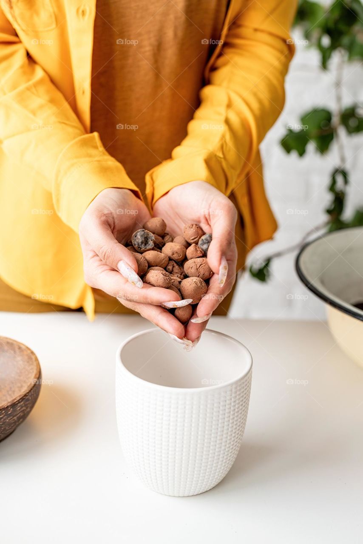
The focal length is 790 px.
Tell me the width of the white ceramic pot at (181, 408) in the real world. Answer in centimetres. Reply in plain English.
Measured across, the white ceramic pot at (181, 408) comes to 12.6 cm.
